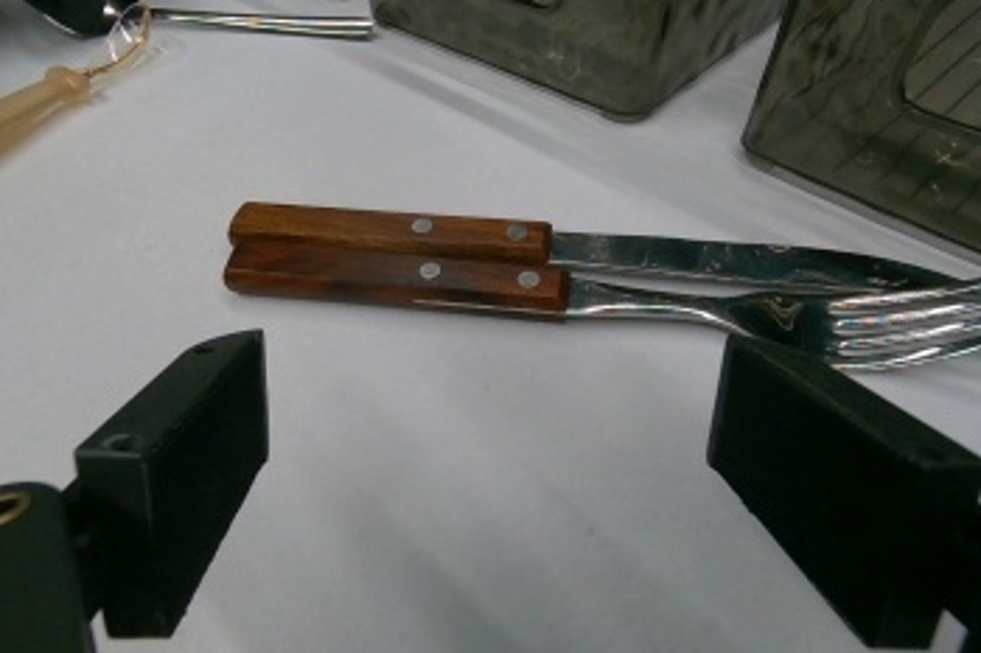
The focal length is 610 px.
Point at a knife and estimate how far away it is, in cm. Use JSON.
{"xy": [480, 239], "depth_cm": 17.0}
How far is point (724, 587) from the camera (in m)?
0.115
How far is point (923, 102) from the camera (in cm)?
14.8
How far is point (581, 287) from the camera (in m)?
0.162
